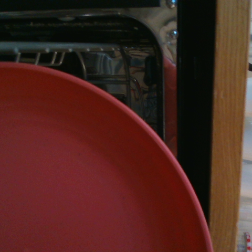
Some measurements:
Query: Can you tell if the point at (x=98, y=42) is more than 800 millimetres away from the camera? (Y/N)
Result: N
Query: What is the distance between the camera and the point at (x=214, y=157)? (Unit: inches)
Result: 10.8 inches
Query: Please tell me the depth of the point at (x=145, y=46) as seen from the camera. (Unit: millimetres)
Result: 338 millimetres
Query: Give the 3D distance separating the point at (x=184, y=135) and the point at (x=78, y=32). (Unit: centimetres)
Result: 16.3 centimetres
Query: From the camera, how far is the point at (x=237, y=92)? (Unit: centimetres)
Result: 26.0 centimetres
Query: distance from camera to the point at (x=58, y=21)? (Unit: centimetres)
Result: 34.0 centimetres
